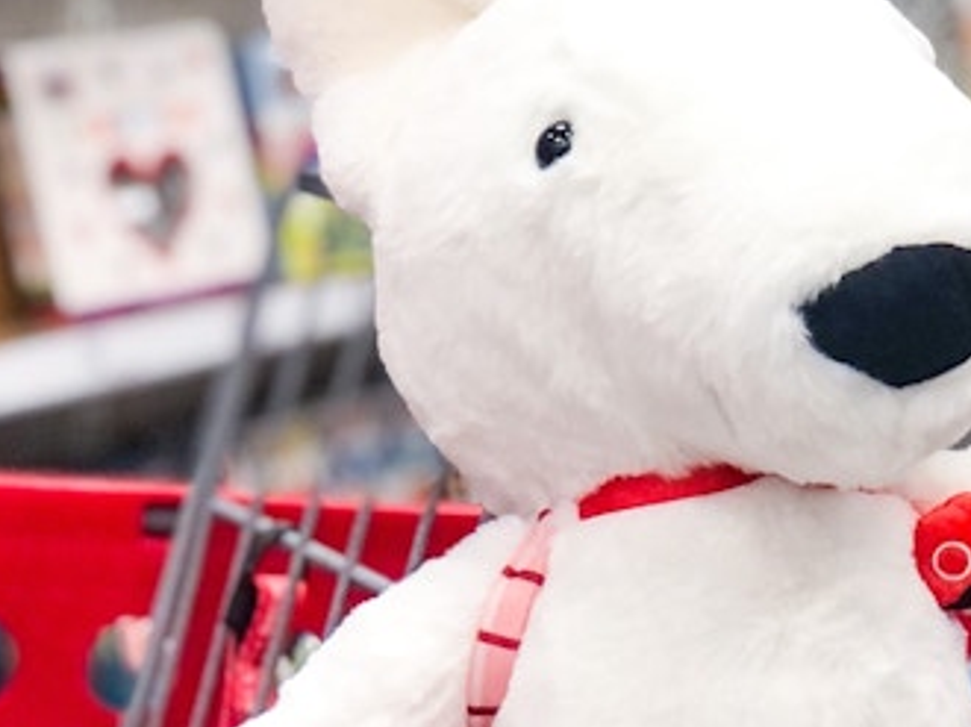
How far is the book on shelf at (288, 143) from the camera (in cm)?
193.6
